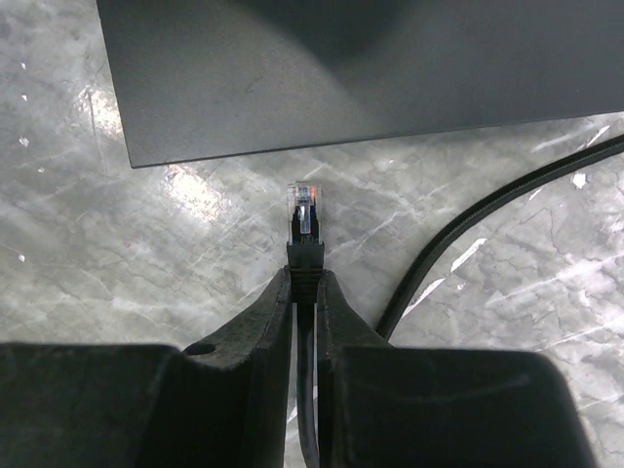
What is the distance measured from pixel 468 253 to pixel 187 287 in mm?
112

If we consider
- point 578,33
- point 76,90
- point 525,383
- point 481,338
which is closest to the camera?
point 525,383

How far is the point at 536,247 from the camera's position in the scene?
0.500 feet

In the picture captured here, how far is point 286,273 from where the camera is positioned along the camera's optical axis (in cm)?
13.7

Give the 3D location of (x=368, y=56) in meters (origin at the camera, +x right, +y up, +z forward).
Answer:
(0.014, 0.052, 0.113)

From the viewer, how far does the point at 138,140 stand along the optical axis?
0.12 metres

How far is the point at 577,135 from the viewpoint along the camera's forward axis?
144mm

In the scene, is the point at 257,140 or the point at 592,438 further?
the point at 592,438

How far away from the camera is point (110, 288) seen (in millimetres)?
151

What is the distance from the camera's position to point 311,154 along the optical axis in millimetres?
142

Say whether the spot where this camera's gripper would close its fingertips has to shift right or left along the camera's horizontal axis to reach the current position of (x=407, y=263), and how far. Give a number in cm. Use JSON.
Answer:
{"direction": "right", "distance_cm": 4.0}

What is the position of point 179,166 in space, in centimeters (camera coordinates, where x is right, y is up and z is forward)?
(-5.2, 2.4, 14.2)

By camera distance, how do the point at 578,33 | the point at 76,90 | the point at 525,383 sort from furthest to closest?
the point at 76,90
the point at 578,33
the point at 525,383

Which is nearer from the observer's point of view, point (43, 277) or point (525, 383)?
point (525, 383)

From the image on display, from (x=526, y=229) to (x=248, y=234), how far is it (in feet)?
0.36

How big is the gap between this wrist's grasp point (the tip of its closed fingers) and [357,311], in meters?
0.03

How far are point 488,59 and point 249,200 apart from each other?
92 millimetres

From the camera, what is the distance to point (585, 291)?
0.515 feet

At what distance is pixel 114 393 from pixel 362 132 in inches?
3.96

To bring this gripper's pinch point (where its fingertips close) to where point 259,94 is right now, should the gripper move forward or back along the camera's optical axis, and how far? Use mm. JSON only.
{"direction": "back", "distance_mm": 35}

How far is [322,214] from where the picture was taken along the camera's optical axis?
0.483 feet

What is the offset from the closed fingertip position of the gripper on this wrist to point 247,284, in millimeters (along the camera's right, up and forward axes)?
(-23, -2, 3)

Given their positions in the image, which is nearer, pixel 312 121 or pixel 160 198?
pixel 312 121

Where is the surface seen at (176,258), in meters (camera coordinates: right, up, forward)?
(-0.055, -0.010, 0.149)

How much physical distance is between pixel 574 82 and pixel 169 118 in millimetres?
123

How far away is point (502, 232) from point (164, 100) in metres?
0.13

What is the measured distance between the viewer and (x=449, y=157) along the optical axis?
5.68 inches
